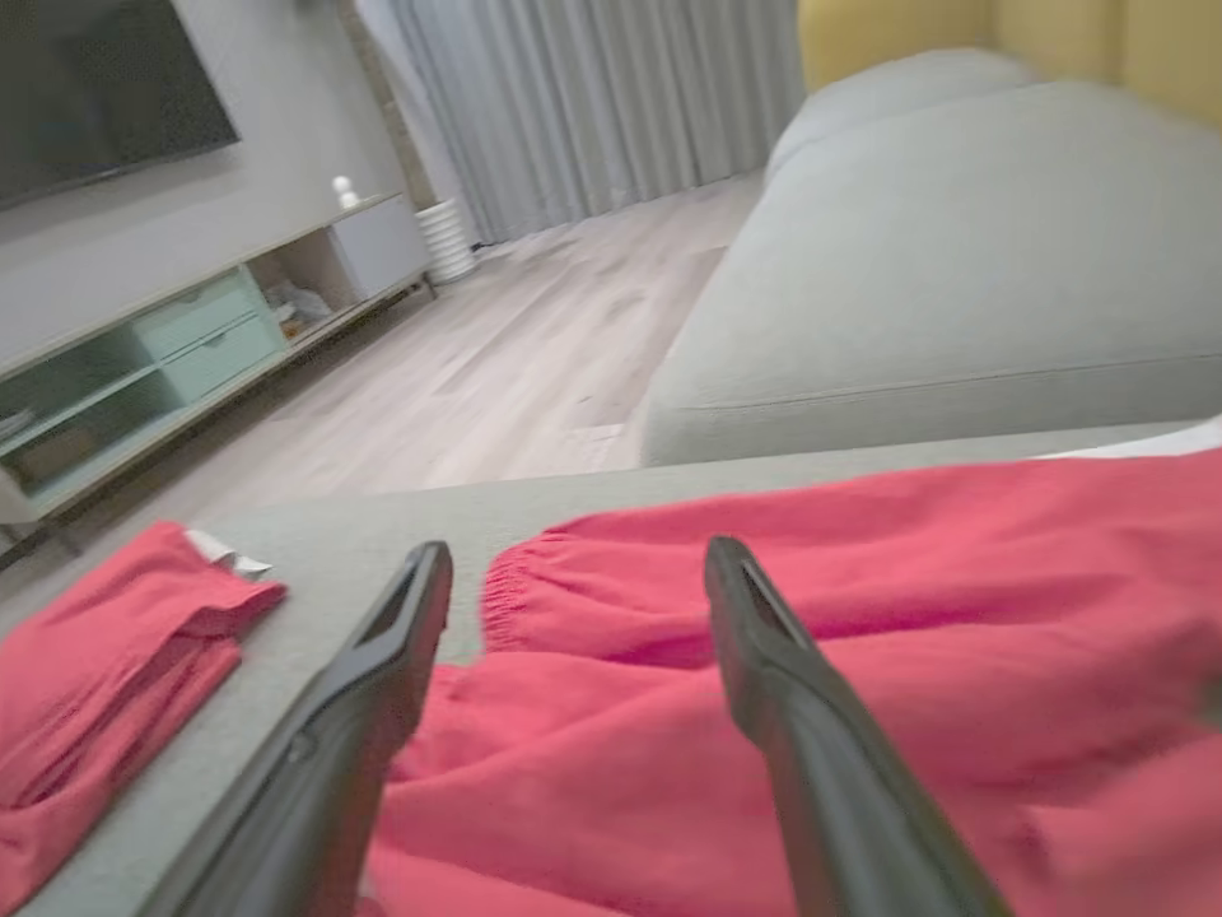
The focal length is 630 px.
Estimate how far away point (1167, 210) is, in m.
0.458
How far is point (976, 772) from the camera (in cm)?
13.7
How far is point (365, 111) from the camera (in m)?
3.072
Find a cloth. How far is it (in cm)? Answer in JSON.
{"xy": [55, 715], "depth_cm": 27.1}
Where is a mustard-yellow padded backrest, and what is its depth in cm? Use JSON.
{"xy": [858, 33], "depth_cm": 206.8}
